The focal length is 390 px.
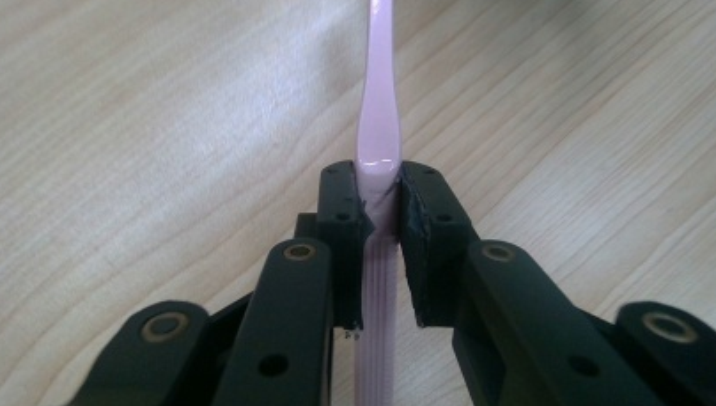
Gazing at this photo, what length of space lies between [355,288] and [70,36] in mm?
143

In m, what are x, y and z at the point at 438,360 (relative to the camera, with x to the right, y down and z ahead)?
(0.035, 0.068, 0.166)

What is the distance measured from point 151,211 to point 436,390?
0.139 meters

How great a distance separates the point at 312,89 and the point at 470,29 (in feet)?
0.236

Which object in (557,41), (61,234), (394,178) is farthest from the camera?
(557,41)

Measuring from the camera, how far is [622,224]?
6.97 inches

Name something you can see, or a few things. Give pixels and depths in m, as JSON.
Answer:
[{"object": "toothbrush handle", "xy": [378, 156], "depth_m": 0.102}]

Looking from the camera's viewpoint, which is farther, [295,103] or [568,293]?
[568,293]

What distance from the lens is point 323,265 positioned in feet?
0.238

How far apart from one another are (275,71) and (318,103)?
21 millimetres

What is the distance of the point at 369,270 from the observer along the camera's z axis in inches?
4.13

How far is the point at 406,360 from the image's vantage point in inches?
6.46

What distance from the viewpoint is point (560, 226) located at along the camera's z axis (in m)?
0.172

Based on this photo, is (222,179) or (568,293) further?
(568,293)

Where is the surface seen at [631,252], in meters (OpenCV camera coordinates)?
(0.127, 0.023, 0.178)

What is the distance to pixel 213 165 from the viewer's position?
0.148 m

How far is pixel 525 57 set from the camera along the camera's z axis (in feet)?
0.546

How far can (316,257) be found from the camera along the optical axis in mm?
75
